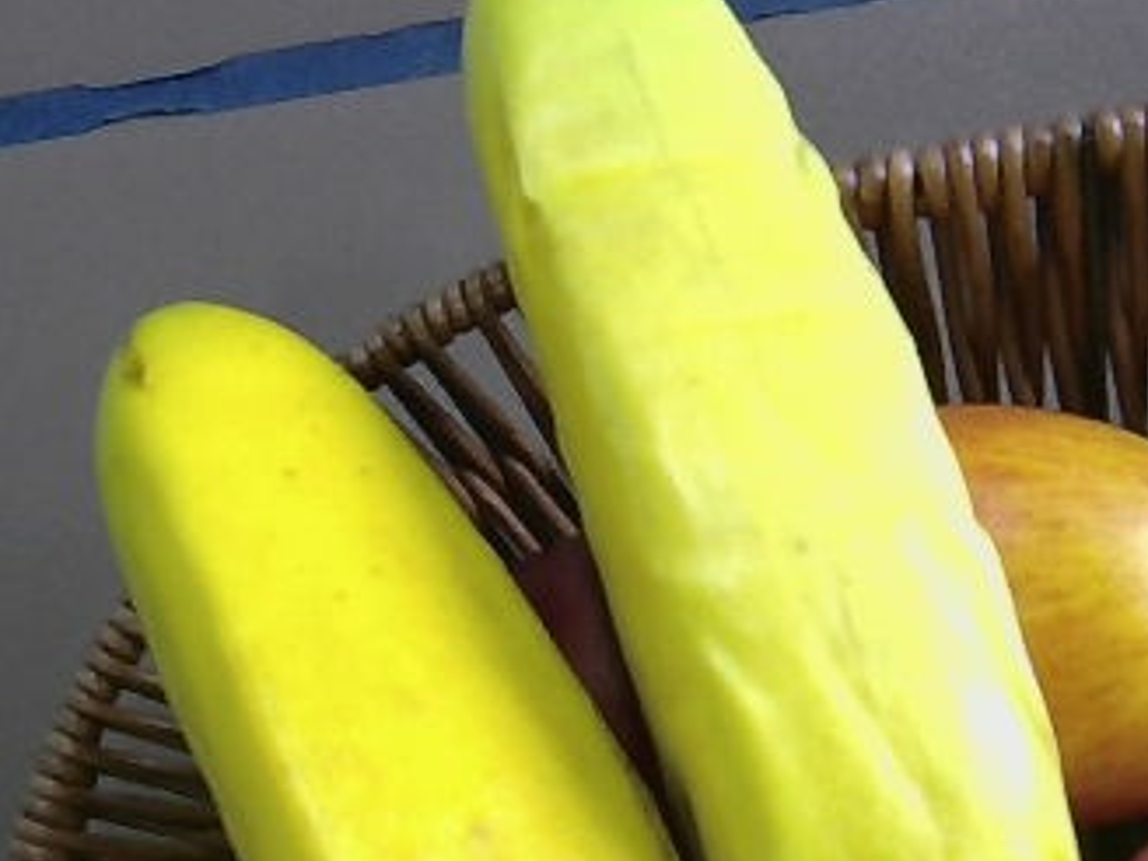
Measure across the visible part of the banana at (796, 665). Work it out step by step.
True span ≈ 3.5 cm
Opposite edges: (649, 713), (1009, 598)
Span in the image = √((1009 − 649)² + (713 − 598)²) = 378 px
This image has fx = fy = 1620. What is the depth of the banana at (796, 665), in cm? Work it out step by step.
Depth = focal length × true span ÷ span in the image = 1620 × 3.5 ÷ 378 = 15.0 cm
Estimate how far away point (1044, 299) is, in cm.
21.1
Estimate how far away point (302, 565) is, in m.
0.167
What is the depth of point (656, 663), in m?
0.154
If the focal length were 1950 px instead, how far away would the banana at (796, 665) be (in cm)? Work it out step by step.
Depth = focal length × true span ÷ span in the image = 1950 × 3.5 ÷ 378 = 18.1 cm
